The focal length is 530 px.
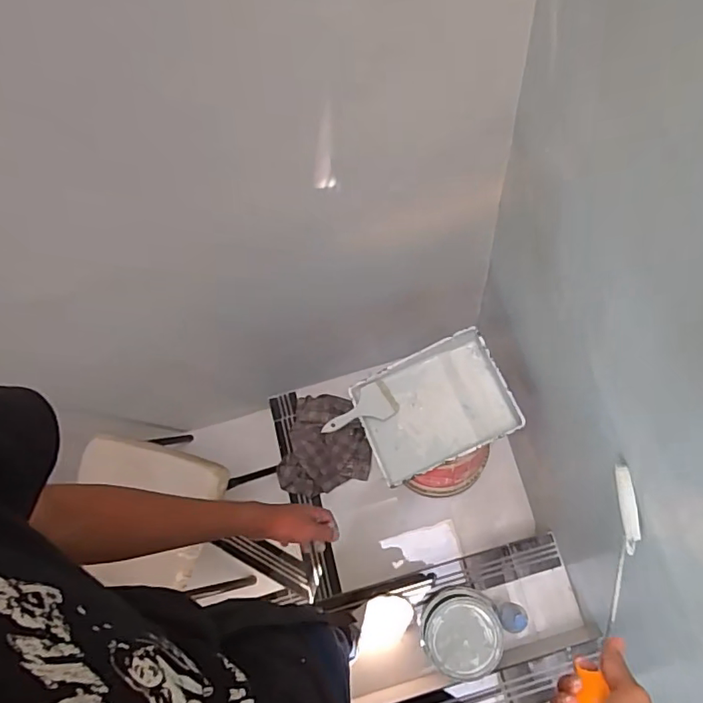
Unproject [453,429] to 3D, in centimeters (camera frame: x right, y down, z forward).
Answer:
(26.0, 19.8, 128.4)

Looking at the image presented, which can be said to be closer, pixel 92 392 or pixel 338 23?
pixel 338 23

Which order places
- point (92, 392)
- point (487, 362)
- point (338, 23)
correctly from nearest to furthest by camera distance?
1. point (338, 23)
2. point (487, 362)
3. point (92, 392)

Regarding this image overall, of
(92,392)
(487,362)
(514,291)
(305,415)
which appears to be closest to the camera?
(487,362)

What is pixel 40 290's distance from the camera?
54.01 inches

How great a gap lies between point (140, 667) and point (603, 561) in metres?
1.38

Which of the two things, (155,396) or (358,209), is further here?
(155,396)

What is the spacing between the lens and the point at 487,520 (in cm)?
181.3

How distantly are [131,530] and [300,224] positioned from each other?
74.0cm

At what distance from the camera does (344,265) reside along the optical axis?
3.934ft

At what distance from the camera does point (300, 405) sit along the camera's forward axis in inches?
74.19

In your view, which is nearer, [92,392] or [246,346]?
[246,346]

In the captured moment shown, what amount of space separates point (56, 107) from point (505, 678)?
1.53m

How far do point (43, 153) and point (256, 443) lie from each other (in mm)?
1149

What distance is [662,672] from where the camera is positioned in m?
1.01

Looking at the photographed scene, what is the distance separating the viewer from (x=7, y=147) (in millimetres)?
1198

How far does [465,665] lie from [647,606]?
0.44 meters

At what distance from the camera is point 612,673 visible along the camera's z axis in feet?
1.15

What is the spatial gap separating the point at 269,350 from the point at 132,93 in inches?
27.01

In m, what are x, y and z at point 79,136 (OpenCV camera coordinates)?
(-0.489, -0.388, 1.107)

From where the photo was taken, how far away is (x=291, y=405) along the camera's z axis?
1.91 meters

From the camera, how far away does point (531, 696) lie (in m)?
1.12

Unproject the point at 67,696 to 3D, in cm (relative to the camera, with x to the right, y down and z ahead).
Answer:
(-12.6, 15.7, 24.3)
